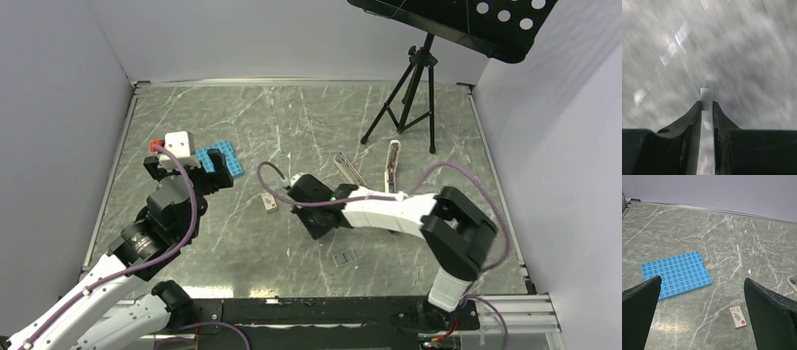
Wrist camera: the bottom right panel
* **3D dist the spot at (695, 292) to the blue plate near (677, 273):** 0.081 metres.
* **the spot at (752, 291) to the spot at (653, 311) dist:** 0.090 metres.
* **which nearer the spot at (653, 311) vs the blue plate near (677, 273):** The spot at (653, 311).
* **range delta the spot at (773, 206) minus the spot at (794, 289):** 0.169 metres.
* **the spot at (671, 204) distance from lens:** 0.658 metres.
* **the spot at (752, 291) observed depth:** 0.119 metres.
